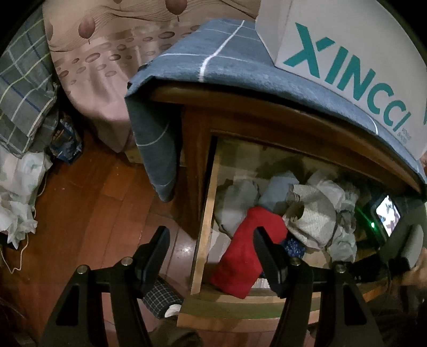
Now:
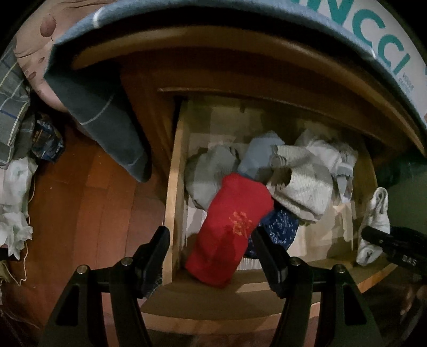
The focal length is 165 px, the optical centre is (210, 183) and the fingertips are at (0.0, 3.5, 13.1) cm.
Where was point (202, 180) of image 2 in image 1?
[229, 209]
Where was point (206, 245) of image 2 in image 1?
[231, 263]
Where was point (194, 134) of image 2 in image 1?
[222, 167]
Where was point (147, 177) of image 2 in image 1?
[170, 198]
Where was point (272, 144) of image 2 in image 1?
[289, 182]
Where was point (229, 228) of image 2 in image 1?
[251, 251]
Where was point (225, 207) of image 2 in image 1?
[248, 234]
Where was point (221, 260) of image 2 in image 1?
[242, 277]
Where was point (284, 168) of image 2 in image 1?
[297, 204]
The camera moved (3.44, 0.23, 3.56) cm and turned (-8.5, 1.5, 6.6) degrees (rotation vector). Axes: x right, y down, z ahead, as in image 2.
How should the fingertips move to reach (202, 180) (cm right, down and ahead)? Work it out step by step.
Match in image 1: (229, 209)
Lens distortion: small
With the camera's turn undone = (229, 209) rotated by (8.5, -1.5, -6.6) degrees = (226, 182)
Shift in x = 226 - 202 = 24 px
Pixels from centre = 226 - 210 = 16 px
Depth = (focal length * move right - pixels from centre * move ahead) / shift = (165 * 3.44 - 16 * 3.56) / 24 = (567.6 - 56.96) / 24 = 510.64 / 24 = 21.3 cm
Right of the camera = (x - centre x) * depth / focal length = (202 - 210) * 21.3 / 165 = -1.0 cm
Down from the camera = (y - centre y) * depth / focal length = (180 - 183) * 21.3 / 165 = -0.4 cm
Offset = (right, down, depth) - fingertips = (-1.0, -0.4, 21.3) - (0.0, 3.5, 13.1) = (-1.0, -3.9, 8.2) cm
If I closed now, would that point be between the fingertips? no
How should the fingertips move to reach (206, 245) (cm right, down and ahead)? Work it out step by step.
Match in image 1: (231, 263)
Lens distortion: too large to triangulate
Depth: about 15.6 cm
Right of the camera: about -0.5 cm
Down from the camera: about 6.2 cm
Offset = (right, down, depth) - fingertips = (-0.5, 6.2, 15.6) - (0.0, 3.5, 13.1) = (-0.5, 2.7, 2.5) cm
If I closed now, would that point be between the fingertips? no
